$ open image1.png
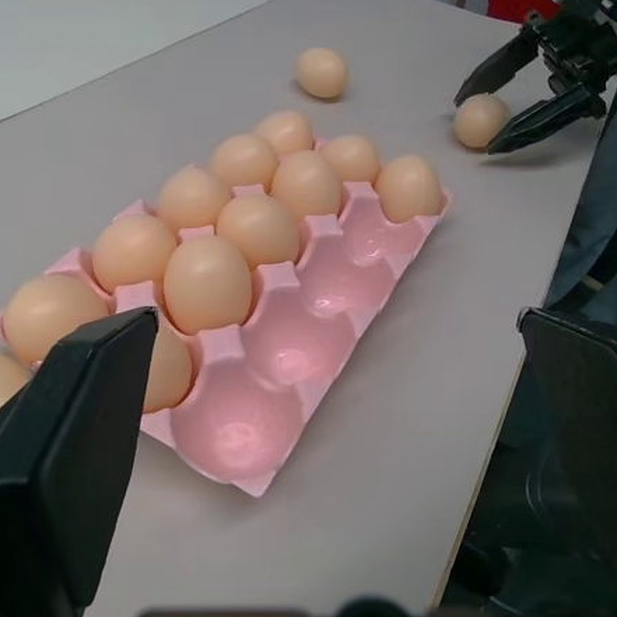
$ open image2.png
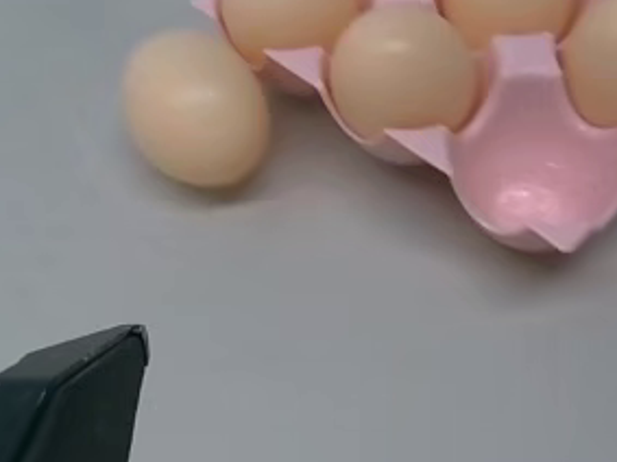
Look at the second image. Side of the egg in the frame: left.
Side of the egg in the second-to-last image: left.
